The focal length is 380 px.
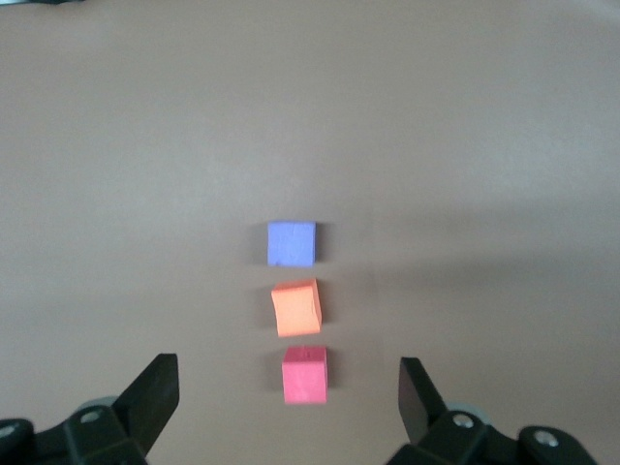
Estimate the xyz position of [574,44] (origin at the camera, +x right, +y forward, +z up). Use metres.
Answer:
(0.365, 0.520, 0.269)

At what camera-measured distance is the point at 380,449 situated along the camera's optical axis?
0.59 meters

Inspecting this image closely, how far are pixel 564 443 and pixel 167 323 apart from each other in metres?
0.59

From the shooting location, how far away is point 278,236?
510mm

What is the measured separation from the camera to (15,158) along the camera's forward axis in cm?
58.5

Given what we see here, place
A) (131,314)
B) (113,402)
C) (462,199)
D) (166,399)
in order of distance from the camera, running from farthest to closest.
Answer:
(131,314)
(462,199)
(166,399)
(113,402)

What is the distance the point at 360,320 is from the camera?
0.57m

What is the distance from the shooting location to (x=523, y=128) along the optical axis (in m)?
0.53

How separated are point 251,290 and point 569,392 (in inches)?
19.96

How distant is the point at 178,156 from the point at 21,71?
10.89 inches

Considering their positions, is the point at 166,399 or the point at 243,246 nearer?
the point at 166,399

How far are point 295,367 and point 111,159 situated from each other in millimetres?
420

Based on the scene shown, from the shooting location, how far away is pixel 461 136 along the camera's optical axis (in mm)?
540

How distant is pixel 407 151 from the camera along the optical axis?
0.55m

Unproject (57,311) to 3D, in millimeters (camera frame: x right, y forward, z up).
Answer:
(-414, 603, -121)

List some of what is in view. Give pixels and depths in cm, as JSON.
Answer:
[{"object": "purple-blue cube", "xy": [291, 244], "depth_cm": 51.0}, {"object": "orange block", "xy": [296, 308], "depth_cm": 51.7}, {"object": "pinkish-red cube", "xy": [304, 373], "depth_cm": 52.5}]

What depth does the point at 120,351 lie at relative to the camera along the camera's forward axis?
603mm

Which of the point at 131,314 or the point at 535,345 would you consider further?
the point at 131,314
